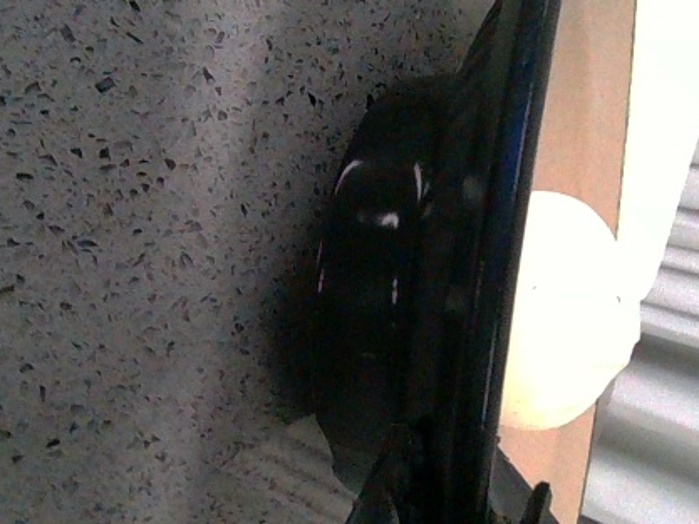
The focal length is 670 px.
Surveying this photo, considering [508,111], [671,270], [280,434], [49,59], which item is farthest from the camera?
[671,270]

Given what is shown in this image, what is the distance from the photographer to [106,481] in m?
0.132

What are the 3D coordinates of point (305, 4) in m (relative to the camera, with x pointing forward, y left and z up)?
(0.147, 0.009, 0.056)

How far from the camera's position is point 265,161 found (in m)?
0.148

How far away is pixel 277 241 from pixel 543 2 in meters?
0.098

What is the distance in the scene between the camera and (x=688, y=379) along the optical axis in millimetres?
588

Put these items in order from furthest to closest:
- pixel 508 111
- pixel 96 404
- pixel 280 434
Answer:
pixel 280 434 → pixel 96 404 → pixel 508 111

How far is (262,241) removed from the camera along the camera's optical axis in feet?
0.504

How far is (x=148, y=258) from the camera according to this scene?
0.127 meters

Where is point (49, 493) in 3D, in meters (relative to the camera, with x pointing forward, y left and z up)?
(0.121, 0.055, -0.043)

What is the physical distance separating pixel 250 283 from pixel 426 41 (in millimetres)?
89

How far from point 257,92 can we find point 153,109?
0.089 ft

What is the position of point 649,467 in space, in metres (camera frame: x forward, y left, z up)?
(0.613, -0.283, -0.195)

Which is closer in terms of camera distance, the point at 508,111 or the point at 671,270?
the point at 508,111

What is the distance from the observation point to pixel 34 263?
0.109 metres

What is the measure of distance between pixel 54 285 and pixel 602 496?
2.035ft

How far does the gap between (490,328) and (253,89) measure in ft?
0.290

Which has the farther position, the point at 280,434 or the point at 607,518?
the point at 607,518

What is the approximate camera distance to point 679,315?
22.37 inches

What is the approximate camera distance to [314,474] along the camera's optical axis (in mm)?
198

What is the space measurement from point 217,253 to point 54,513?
59 mm

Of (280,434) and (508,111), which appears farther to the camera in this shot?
(280,434)

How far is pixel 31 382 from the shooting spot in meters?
0.113
